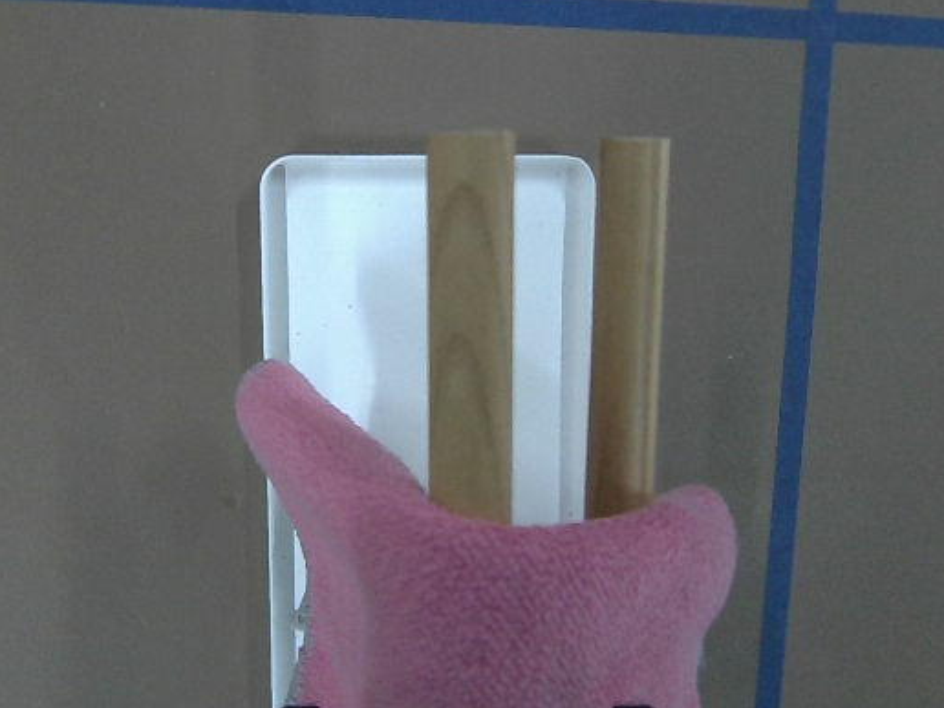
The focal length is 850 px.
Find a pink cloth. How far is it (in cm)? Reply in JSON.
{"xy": [450, 619], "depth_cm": 13.6}
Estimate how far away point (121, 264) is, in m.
0.263
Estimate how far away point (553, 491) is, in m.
0.290
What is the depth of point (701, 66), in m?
0.282
